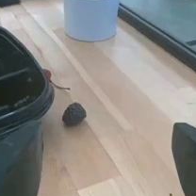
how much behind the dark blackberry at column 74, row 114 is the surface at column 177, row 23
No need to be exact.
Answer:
94 in
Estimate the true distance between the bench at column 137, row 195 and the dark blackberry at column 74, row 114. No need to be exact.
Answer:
4 in
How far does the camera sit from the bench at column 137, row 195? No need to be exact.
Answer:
11 in
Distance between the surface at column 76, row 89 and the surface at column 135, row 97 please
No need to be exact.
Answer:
3 in
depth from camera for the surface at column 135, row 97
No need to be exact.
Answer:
16 in
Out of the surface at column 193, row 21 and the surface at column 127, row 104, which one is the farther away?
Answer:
the surface at column 193, row 21
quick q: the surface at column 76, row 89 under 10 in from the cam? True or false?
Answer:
false
